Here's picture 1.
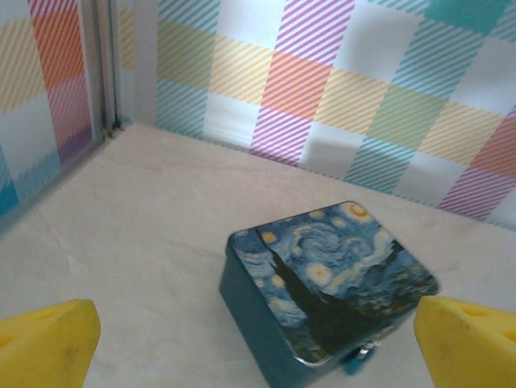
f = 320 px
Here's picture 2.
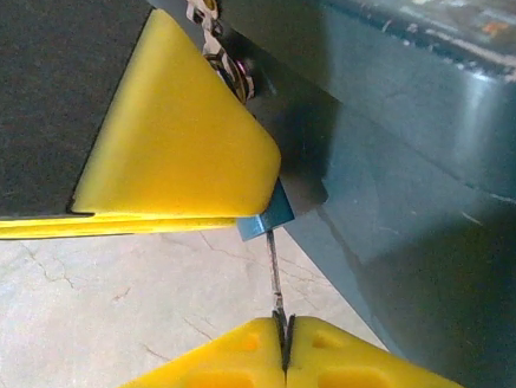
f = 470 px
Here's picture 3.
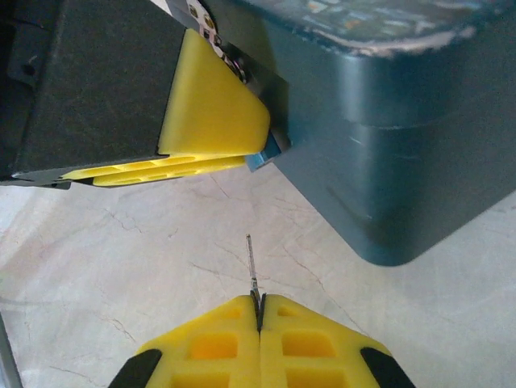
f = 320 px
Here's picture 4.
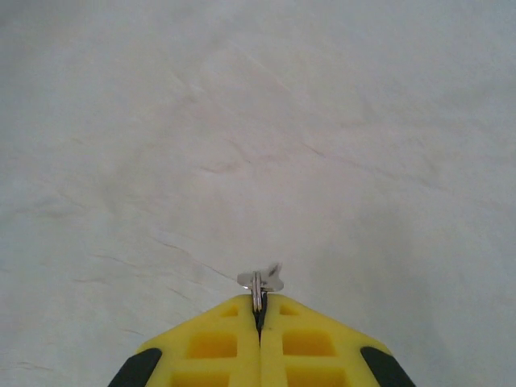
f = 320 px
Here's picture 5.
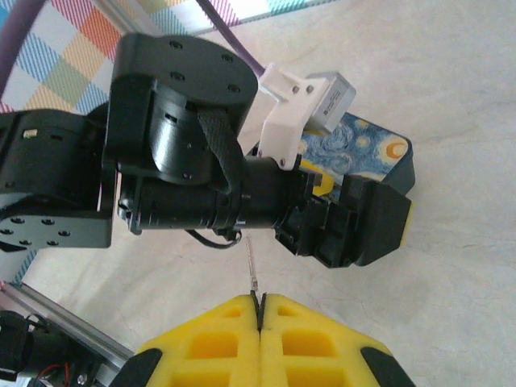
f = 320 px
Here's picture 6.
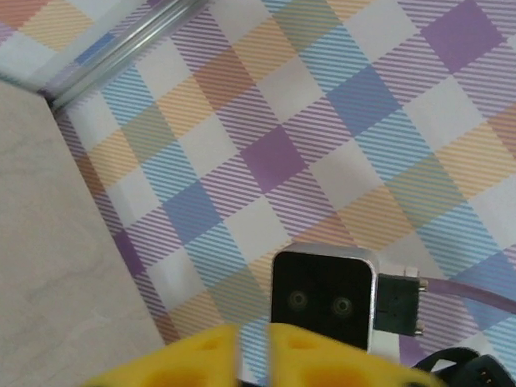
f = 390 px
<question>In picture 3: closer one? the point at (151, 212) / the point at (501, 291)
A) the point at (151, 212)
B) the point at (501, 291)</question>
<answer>B</answer>
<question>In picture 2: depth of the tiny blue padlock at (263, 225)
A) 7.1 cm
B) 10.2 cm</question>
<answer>B</answer>
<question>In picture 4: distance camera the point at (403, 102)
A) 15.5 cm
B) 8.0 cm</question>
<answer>A</answer>
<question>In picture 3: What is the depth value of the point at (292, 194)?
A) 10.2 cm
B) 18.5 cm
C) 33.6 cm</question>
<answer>B</answer>
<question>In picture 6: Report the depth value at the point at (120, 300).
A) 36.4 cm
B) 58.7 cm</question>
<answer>B</answer>
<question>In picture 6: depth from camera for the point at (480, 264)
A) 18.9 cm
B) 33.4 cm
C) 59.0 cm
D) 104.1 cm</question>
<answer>C</answer>
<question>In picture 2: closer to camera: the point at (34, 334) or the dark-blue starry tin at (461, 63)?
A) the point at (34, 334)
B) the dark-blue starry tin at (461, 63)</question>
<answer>B</answer>
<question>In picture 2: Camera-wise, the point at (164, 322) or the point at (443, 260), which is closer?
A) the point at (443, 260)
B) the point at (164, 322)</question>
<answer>A</answer>
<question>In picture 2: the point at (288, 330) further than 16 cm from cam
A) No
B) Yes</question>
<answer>A</answer>
